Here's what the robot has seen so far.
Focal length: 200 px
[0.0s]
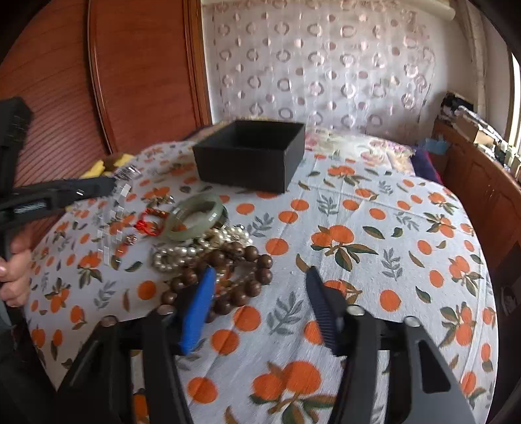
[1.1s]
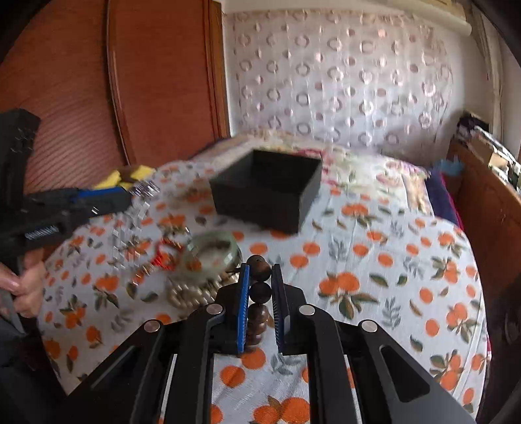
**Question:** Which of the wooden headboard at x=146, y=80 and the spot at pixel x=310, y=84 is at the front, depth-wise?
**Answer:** The wooden headboard at x=146, y=80 is closest.

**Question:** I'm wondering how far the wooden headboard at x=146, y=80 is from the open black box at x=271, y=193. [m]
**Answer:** Roughly 0.98 m.

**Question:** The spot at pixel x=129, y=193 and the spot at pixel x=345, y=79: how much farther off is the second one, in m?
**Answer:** 1.35 m.

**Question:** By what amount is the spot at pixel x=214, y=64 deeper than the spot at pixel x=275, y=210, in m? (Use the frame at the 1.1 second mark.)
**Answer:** Approximately 0.85 m.

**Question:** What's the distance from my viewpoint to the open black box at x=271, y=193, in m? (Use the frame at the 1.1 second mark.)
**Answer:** 0.23 m.

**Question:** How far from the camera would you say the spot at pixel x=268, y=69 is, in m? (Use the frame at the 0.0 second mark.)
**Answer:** Close to 1.70 m.

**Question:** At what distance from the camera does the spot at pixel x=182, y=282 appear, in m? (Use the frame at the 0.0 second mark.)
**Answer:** The spot at pixel x=182, y=282 sits about 0.14 m away.

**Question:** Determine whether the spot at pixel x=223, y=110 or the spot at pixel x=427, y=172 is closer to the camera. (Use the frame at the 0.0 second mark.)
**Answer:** The spot at pixel x=427, y=172, by the look of it.

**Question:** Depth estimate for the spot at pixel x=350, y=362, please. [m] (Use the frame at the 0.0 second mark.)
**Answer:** About 0.04 m.

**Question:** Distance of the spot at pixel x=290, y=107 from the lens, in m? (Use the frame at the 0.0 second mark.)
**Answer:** 1.90 m.

